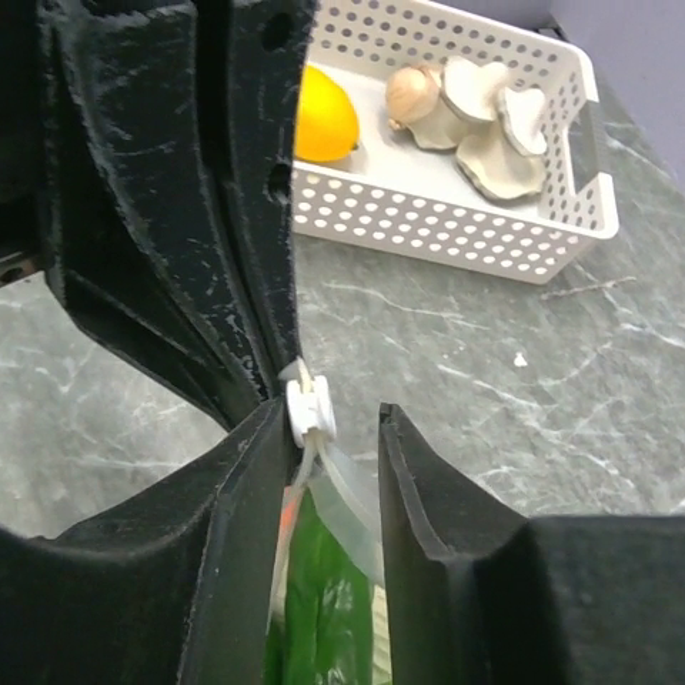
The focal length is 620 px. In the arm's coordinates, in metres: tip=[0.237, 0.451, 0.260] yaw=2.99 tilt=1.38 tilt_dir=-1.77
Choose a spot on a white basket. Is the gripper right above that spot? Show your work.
White basket: pixel (390, 200)
Spot straight below the gripper: (327, 421)
Gap right in the image ≈ 0.074 m
Gap up in the image ≈ 0.232 m
Image right, in the arm's axes = (cos(yaw), sin(yaw)) = (cos(2.99), sin(2.99)) = (-0.989, 0.151)
Image up, in the arm's axes = (-sin(yaw), cos(yaw)) = (-0.151, -0.989)
Move = gap right * image right + gap up * image up = 0.074 * (-0.989, 0.151) + 0.232 * (-0.151, -0.989) = (-0.108, -0.218) m
Goal = tip + move = (0.237, 0.451) + (-0.108, -0.218) = (0.129, 0.233) m
Length of the move = sqrt((-0.108)^2 + (-0.218)^2) = 0.243 m
Lined up (within 0.02 m)? 0.243 >= 0.02, so no
